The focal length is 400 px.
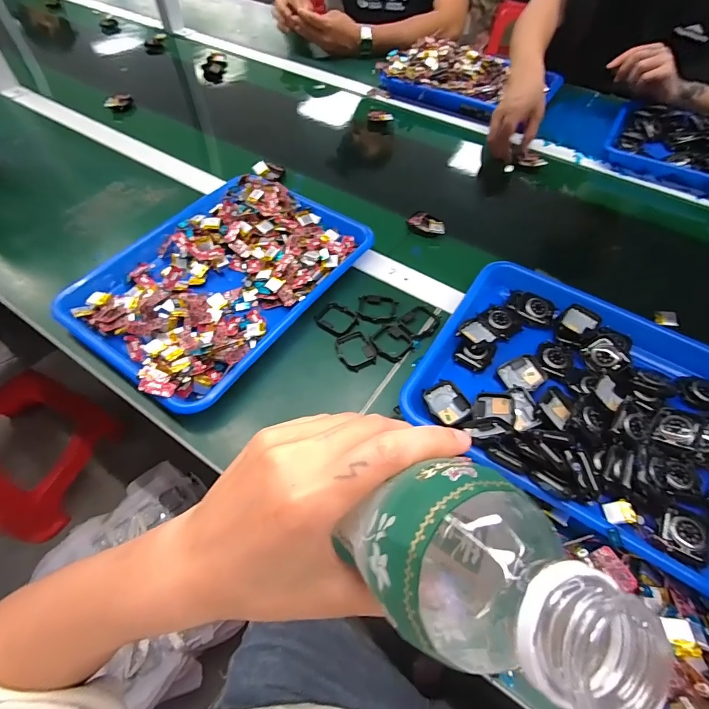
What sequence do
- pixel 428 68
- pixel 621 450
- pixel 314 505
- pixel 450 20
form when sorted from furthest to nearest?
pixel 450 20, pixel 428 68, pixel 621 450, pixel 314 505

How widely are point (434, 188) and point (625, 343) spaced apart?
1.031 meters

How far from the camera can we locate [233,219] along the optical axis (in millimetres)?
520

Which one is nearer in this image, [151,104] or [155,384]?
[155,384]

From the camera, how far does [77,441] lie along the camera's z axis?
1.074m

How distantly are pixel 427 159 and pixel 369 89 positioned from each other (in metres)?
0.496

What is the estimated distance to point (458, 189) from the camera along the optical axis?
4.050ft

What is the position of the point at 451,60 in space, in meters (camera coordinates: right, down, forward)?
(0.196, -0.595, 0.794)

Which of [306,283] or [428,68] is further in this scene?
[428,68]

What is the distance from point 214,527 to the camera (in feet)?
0.561

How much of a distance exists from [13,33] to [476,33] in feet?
7.258

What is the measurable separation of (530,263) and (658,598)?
41.21 inches

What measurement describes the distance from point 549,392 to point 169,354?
383mm

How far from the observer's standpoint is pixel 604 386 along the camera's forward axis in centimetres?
38.5

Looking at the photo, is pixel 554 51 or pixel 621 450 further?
pixel 554 51

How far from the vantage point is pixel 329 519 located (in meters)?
0.150

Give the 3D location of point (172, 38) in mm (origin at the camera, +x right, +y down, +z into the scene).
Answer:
(-467, -810, 1011)

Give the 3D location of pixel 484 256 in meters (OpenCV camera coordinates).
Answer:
(0.183, -0.139, 0.555)

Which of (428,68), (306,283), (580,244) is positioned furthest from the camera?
(580,244)

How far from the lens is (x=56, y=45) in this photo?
198.4cm

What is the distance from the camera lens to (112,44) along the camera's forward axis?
2024mm

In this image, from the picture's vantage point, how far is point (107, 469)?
44.70 inches

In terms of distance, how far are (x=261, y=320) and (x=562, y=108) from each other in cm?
75.4
